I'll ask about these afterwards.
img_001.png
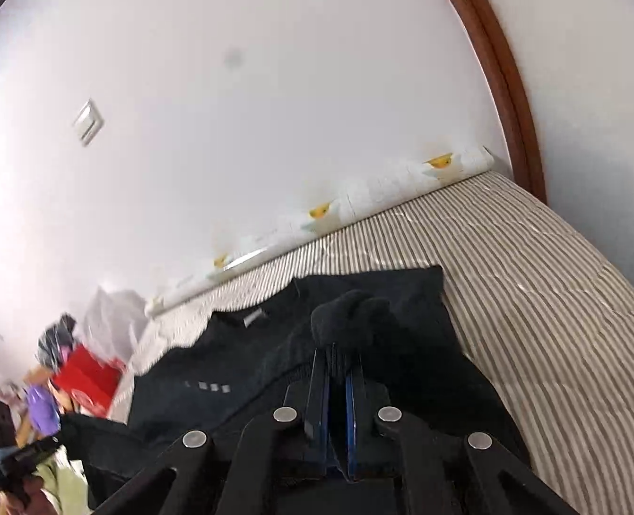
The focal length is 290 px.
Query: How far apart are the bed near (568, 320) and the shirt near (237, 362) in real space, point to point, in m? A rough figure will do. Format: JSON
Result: {"value_m": 0.39}
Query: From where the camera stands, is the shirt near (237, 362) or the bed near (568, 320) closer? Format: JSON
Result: {"value": "bed"}
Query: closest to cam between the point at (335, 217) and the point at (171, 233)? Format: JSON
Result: {"value": "point at (335, 217)"}
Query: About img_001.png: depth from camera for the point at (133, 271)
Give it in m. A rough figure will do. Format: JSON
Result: {"value_m": 0.67}
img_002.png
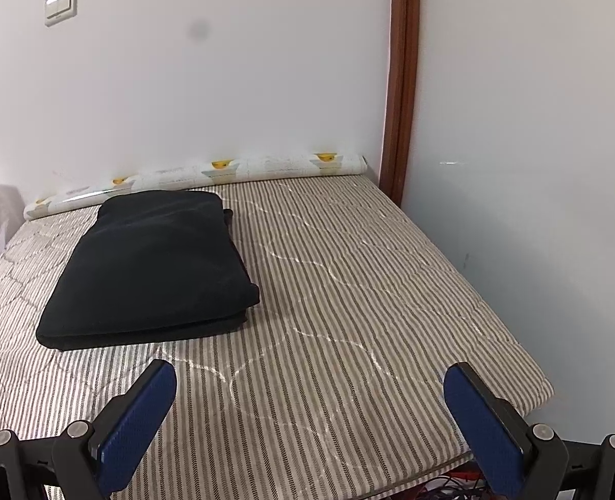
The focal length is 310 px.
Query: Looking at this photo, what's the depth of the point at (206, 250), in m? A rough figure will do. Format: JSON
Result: {"value_m": 0.37}
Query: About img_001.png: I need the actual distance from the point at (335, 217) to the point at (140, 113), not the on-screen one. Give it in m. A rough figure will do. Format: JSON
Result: {"value_m": 0.45}
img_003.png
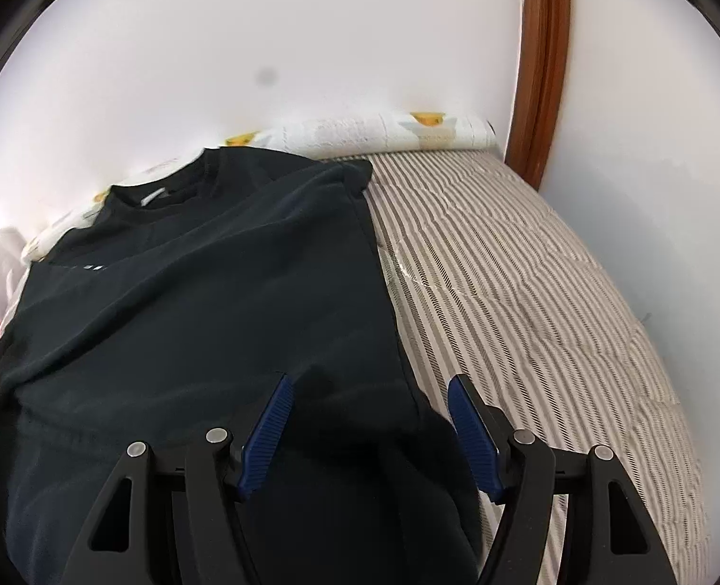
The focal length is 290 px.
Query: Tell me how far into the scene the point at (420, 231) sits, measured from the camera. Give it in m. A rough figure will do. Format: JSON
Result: {"value_m": 0.24}
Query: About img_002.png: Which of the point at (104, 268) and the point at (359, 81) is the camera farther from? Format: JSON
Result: {"value": "point at (359, 81)"}
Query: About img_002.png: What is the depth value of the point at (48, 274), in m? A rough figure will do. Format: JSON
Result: {"value_m": 0.41}
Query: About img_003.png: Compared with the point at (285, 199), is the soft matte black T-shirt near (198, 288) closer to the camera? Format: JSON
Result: {"value": true}
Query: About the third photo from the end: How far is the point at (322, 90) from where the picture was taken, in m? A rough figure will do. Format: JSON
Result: {"value_m": 0.46}
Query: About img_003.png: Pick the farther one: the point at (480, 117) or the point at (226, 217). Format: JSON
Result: {"value": "point at (480, 117)"}
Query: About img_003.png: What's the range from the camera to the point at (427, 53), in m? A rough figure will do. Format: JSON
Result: {"value_m": 0.29}
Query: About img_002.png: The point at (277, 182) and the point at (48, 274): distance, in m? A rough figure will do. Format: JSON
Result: {"value_m": 0.51}
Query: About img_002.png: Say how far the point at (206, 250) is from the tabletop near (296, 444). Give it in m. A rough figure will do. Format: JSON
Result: {"value_m": 0.24}
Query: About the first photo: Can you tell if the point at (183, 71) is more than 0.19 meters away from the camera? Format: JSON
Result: {"value": true}
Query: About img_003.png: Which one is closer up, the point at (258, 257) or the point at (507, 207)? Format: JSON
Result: {"value": "point at (258, 257)"}
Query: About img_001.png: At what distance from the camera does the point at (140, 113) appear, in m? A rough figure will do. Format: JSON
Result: {"value_m": 0.45}
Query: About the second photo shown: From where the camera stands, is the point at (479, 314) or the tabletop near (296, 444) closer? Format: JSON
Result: {"value": "tabletop near (296, 444)"}
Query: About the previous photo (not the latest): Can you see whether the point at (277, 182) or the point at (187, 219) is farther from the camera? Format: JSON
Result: {"value": "point at (277, 182)"}
